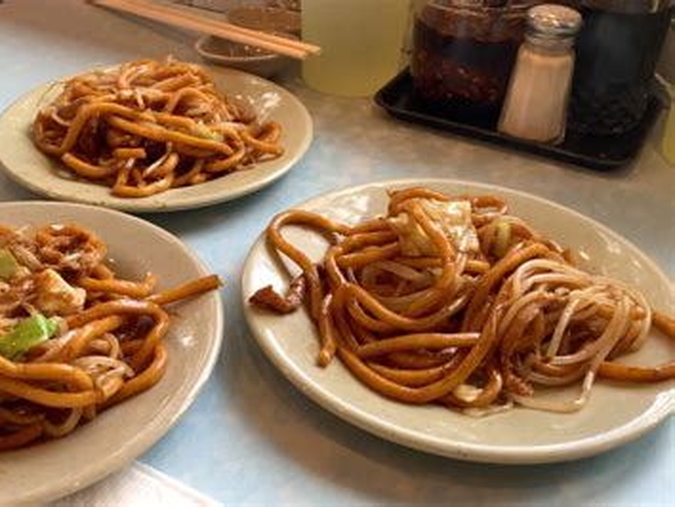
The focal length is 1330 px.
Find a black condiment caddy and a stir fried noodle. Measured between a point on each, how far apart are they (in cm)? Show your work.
Black condiment caddy: at (485, 130), depth ≈ 92.4 cm
Stir fried noodle: at (6, 340), depth ≈ 68.1 cm
Offset in the image plane ≈ 32.0 cm
Depth offset = 92.4 - 68.1 = 24.3 cm
Straight-line distance = √(offset in the image plane² + depth offset²) = √(32.0² + 24.3²) = 40.2 cm
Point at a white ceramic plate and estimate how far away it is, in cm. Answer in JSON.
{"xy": [174, 199], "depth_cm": 83.8}
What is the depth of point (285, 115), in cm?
93.6
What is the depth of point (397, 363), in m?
0.714
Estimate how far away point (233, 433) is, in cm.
69.8
